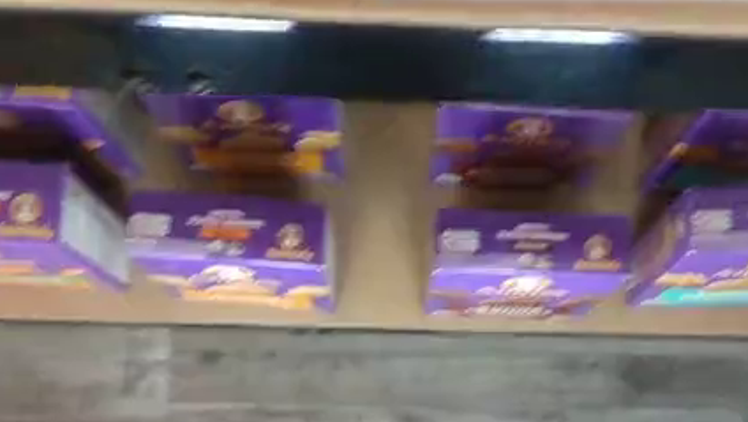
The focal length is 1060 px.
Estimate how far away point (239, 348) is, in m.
1.004
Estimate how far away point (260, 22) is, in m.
0.303
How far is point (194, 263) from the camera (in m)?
0.747
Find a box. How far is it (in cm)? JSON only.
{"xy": [221, 248], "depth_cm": 73.8}
